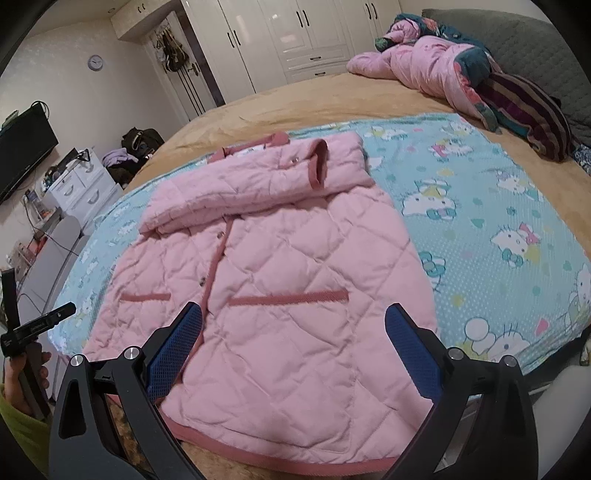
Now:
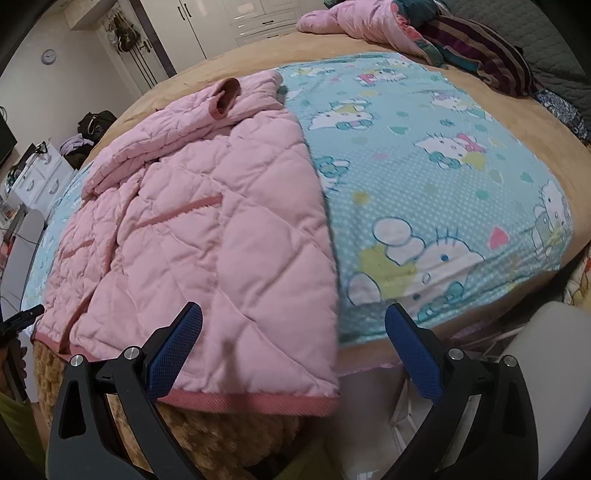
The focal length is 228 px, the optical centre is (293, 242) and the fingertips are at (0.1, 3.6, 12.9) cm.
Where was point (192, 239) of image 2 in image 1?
[325, 334]
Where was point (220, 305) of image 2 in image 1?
[365, 398]
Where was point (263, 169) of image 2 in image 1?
[388, 272]
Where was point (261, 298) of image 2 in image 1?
[402, 394]
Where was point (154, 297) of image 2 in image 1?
[294, 391]
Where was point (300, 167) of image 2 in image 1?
[419, 275]
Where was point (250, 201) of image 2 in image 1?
[381, 305]
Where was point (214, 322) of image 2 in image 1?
[364, 412]
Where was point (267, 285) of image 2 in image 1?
[405, 384]
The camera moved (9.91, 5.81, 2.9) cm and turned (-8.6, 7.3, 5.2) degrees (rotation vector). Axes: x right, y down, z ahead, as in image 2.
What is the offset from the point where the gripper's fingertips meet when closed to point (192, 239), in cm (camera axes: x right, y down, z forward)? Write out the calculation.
Match in image 1: (325, 334)
Lens distortion: too large to triangulate
Estimated depth ≈ 18.7 cm
Right of the camera ≈ -9.0 cm
Down from the camera ≈ -0.3 cm
Offset = (right, down, depth) - fingertips = (-9.0, -0.3, 18.7) - (0.1, 3.6, 12.9) = (-9.1, -3.9, 5.8) cm
Between the fingers? no
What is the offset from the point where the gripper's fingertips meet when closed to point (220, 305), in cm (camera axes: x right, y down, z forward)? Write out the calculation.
Match in image 1: (365, 398)
Lens distortion: too large to triangulate
Estimated depth ≈ 14.3 cm
Right of the camera ≈ -4.9 cm
Down from the camera ≈ 4.2 cm
Offset = (right, down, depth) - fingertips = (-4.9, 4.2, 14.3) - (0.1, 3.6, 12.9) = (-5.0, 0.6, 1.4) cm
Between the fingers? no
